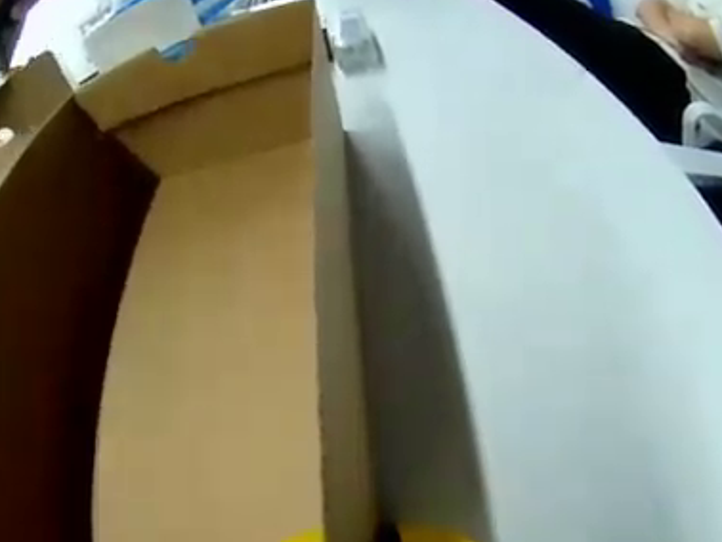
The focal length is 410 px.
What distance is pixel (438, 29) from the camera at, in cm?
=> ~34.5 cm
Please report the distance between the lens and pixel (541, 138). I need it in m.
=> ~0.215 m
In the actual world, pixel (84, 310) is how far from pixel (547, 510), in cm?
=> ~23.8 cm
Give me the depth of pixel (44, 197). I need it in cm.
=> ~16.7 cm
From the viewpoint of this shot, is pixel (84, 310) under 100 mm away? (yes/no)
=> No
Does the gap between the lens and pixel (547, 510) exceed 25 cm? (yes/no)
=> No
